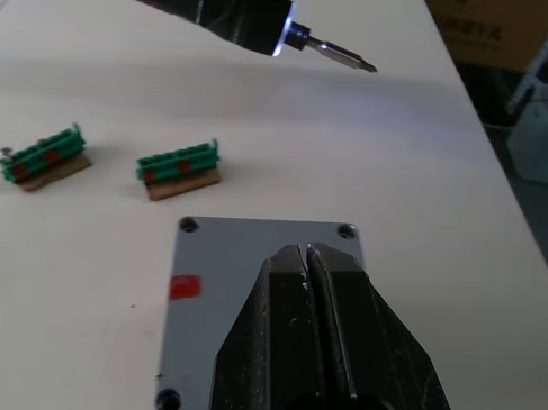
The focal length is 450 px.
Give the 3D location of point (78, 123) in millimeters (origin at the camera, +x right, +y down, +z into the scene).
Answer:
(-129, -54, 290)

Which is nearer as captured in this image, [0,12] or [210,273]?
[210,273]

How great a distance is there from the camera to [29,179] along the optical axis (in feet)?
0.820

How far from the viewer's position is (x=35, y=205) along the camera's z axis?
0.243 m

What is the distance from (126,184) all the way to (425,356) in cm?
22.7

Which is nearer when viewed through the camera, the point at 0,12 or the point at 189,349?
the point at 189,349

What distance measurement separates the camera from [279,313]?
6.7 centimetres

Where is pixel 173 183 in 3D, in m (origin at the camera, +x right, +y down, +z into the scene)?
(-0.058, -0.012, 0.257)

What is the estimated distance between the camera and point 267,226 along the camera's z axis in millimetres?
178

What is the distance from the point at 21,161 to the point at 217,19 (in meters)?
0.136

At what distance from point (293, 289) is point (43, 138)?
260mm

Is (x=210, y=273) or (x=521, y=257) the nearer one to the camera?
(x=210, y=273)

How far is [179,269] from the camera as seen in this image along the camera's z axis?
16.1cm

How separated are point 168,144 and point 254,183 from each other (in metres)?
0.064

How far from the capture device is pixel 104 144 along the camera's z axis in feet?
0.917

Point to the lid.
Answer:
(237,294)

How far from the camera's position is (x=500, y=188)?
0.963 ft

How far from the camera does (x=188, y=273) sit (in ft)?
0.526
